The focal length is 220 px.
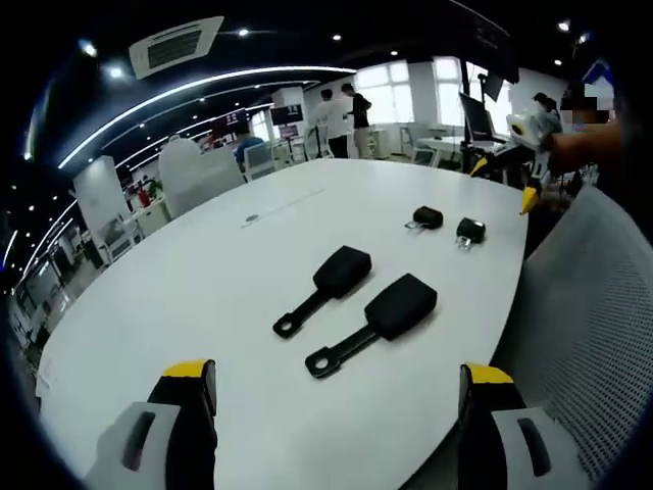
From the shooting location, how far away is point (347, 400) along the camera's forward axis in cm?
16.6

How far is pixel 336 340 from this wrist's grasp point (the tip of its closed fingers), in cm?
10.9

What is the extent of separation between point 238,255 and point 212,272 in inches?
2.35

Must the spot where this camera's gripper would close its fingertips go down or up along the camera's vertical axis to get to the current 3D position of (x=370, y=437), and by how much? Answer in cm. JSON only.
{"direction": "down", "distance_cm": 9.3}

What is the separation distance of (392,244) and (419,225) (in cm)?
8.0

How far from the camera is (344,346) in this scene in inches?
8.13

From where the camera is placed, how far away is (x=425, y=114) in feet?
10.464

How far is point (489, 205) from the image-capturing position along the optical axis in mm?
399

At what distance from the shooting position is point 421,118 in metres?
3.289

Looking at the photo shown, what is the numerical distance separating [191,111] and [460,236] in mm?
6064

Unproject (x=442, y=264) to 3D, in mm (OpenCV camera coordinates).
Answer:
(153, 10, 282)

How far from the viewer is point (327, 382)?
7.25 inches

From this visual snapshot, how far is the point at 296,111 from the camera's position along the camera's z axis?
246.7 centimetres

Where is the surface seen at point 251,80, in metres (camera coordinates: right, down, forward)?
(-1.852, -3.932, 3.305)

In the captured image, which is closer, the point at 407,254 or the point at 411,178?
the point at 407,254

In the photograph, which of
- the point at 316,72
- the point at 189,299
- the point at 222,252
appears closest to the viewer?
the point at 189,299

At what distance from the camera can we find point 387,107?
365.9 cm

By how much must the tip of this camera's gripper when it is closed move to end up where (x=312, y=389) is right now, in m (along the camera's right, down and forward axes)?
(-0.025, 0.067, 0.064)

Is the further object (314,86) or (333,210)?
(314,86)

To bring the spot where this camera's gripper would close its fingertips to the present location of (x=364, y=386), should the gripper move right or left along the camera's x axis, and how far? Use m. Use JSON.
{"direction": "right", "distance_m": 0.024}

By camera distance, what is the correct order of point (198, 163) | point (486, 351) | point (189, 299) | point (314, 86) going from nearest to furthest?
point (486, 351)
point (189, 299)
point (198, 163)
point (314, 86)

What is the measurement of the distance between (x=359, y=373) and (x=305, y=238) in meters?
0.265

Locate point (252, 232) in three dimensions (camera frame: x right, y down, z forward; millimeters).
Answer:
(-183, -57, 452)

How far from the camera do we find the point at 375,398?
16.3 centimetres

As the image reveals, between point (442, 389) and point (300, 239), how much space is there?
1.075ft

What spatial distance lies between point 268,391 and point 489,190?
655 mm

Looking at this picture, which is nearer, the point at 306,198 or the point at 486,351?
the point at 486,351
